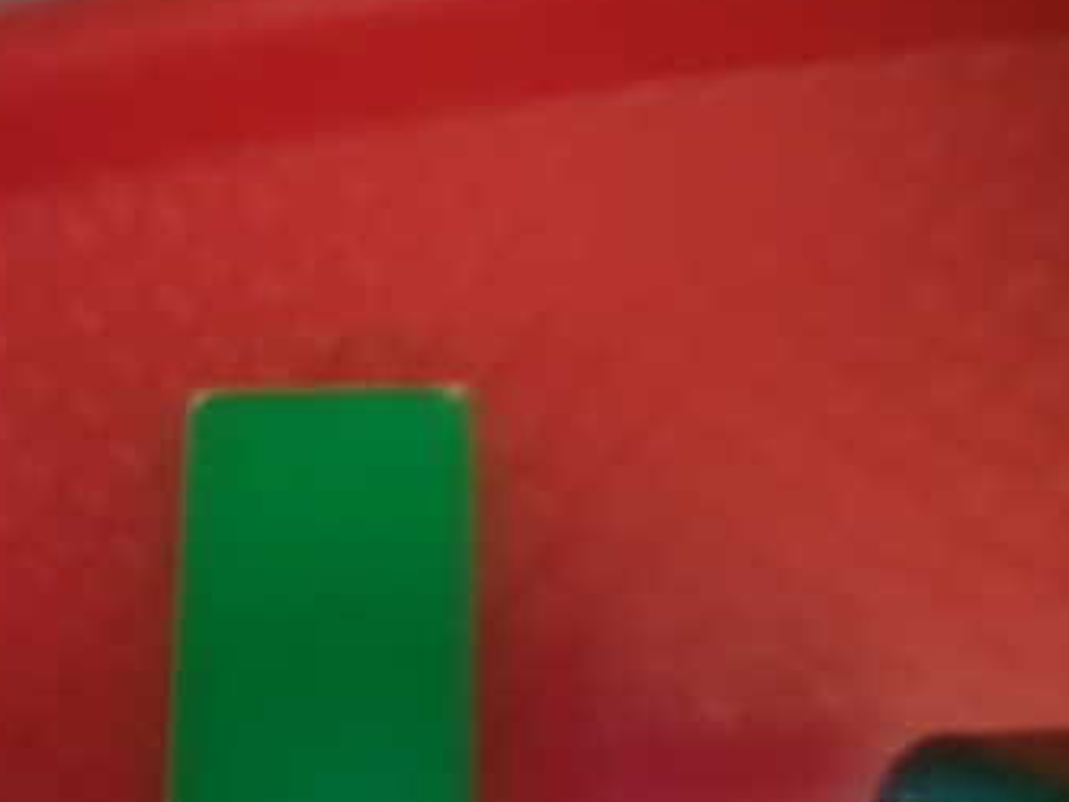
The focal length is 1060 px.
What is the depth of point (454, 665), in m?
0.098
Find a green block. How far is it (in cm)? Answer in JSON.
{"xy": [322, 716], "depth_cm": 9.7}
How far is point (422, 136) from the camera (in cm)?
12.4
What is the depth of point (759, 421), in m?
0.114
